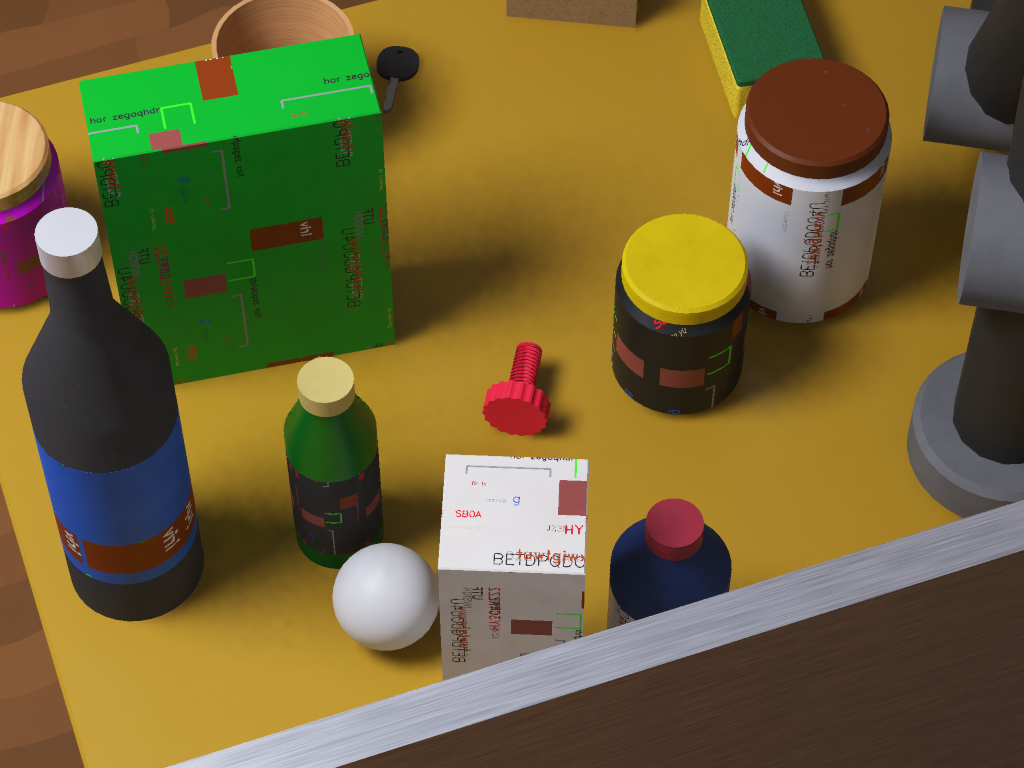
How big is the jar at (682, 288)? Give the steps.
True span: about 12.0 cm
Opposite edges: (669, 413), (691, 214)
Apparent span = sqrt((691 - 669)^2 + (413 - 214)^2) = 200 px
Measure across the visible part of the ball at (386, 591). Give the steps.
True span: about 5.8 cm
Opposite edges: (386, 543), (386, 650)
Apparent span = 650 - 543 = 107 px
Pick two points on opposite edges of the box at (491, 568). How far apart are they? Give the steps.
True span: about 7.1 cm
Opposite edges: (438, 567), (585, 572)
Apparent span = sqrt((585 - 438)^2 + (572 - 567)^2) = 147 px
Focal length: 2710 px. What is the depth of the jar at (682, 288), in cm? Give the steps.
Distance from the camera = focal length * true span / apparent span = 2710 * 12.0 / 200 = 162.6 cm
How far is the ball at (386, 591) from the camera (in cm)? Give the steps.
Distance from the camera = focal length * true span / apparent span = 2710 * 5.8 / 107 = 146.9 cm
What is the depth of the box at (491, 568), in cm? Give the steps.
Distance from the camera = focal length * true span / apparent span = 2710 * 7.1 / 147 = 130.9 cm
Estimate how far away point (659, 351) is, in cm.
154.6
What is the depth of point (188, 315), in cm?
156.0
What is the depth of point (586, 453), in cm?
158.3
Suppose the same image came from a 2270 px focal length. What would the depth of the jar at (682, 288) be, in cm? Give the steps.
Distance from the camera = focal length * true span / apparent span = 2270 * 12.0 / 200 = 136.2 cm
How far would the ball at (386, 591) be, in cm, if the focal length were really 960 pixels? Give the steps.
Distance from the camera = focal length * true span / apparent span = 960 * 5.8 / 107 = 52.0 cm
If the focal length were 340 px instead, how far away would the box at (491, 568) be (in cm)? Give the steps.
Distance from the camera = focal length * true span / apparent span = 340 * 7.1 / 147 = 16.4 cm
